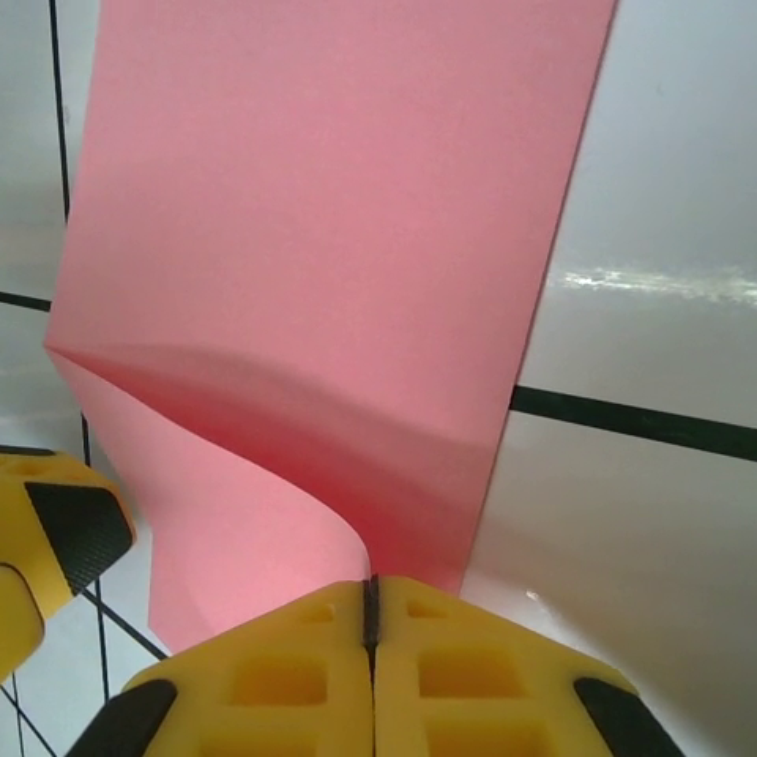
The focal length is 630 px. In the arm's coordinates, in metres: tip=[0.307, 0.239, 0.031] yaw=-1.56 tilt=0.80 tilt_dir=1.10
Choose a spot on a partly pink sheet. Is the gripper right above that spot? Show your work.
Partly pink sheet: at (322, 185)
Spot straight below the gripper: (447, 573)
Offset right in the picture ≈ -0.025 m
Offset up in the picture ≈ 0.068 m
Picture right, in the arm's axes = (cos(yaw), sin(yaw)) = (cos(-1.56), sin(-1.56)) = (0.011, -1.000)
Picture up, in the arm's axes = (-sin(yaw), cos(yaw)) = (1.000, 0.011)
Move = offset right * picture right + offset up * picture up = -0.025 * (0.011, -1.000) + 0.068 * (1.000, 0.011) = (0.068, 0.026) m
Target = tip + move = (0.307, 0.239) + (0.068, 0.026) = (0.375, 0.265) m
Length of the move = sqrt(0.068^2 + 0.026^2) = 0.073 m
Lined up (within 0.02 m)? 0.073 >= 0.02, so no
